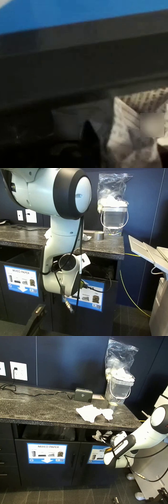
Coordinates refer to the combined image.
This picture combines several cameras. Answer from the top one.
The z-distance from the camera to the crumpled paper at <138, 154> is 13.6 cm.
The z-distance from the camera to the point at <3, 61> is 10.8 cm.
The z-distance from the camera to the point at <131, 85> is 11.6 cm.
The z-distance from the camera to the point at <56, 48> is 11.3 cm.
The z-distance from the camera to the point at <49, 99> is 11.0 cm.
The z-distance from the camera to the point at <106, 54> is 11.5 cm.
